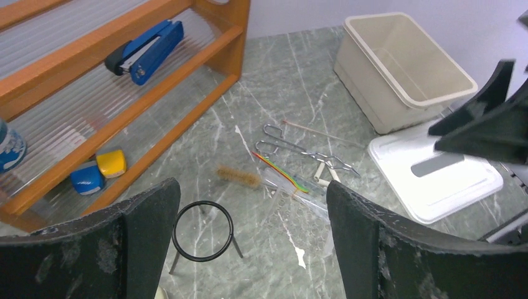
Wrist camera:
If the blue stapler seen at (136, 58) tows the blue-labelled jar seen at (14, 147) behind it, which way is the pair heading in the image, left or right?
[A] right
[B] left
A

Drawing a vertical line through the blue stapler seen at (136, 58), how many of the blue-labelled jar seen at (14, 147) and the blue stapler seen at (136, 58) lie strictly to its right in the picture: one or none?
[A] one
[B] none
B

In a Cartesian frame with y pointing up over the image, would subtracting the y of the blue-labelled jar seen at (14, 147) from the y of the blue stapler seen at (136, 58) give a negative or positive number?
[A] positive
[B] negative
A

